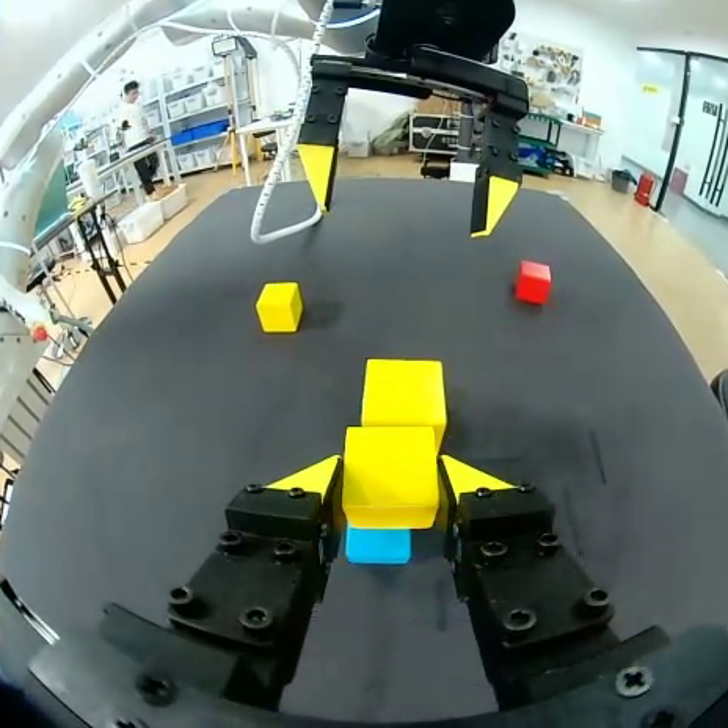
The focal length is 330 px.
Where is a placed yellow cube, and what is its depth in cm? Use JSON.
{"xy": [404, 389], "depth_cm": 12.2}
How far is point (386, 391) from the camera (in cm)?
12.1
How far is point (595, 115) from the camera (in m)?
3.116
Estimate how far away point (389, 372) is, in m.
0.127
